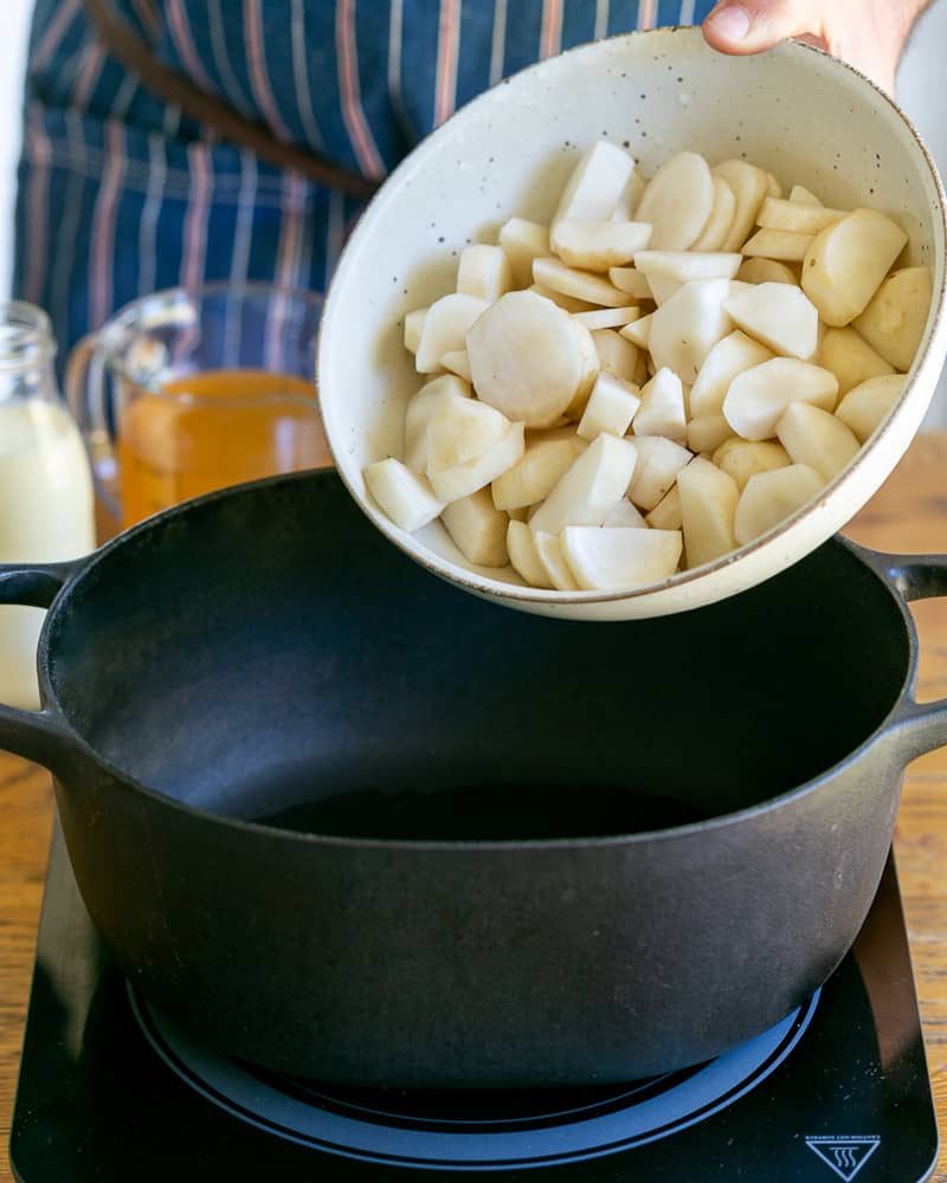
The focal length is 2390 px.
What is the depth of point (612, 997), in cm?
68.7
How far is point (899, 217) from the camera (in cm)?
78.3
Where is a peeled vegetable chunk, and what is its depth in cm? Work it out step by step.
Position in the image: (529, 359)
Edge pixels: (490, 305), (566, 407)
Span in pixels = √((566 - 490)² + (407 - 305)²) = 127 px
Real span ≈ 4.2 cm
Depth = focal length · real span / span in pixels = 2390 · 4.2 / 127 = 79.0 cm
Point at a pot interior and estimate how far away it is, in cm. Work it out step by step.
Position in the image: (451, 680)
Edge pixels: (49, 651), (889, 710)
Span in pixels = √((889 - 49)² + (710 - 651)²) = 842 px
Real span ≈ 31.3 cm
Depth = focal length · real span / span in pixels = 2390 · 31.3 / 842 = 88.8 cm
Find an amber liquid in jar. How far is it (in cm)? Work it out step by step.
Position in the image: (214, 435)
Edge pixels: (120, 461), (316, 407)
Span in pixels = √((316 - 120)² + (461 - 407)²) = 203 px
Real span ≈ 9.0 cm
Depth = focal length · real span / span in pixels = 2390 · 9.0 / 203 = 106.0 cm
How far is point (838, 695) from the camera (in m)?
0.830
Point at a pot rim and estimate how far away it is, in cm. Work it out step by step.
Position in the image: (433, 847)
Edge pixels: (43, 676), (859, 758)
Span in pixels = √((859 - 43)² + (758 - 676)²) = 820 px
Real span ≈ 23.7 cm
Depth = focal length · real span / span in pixels = 2390 · 23.7 / 820 = 69.1 cm
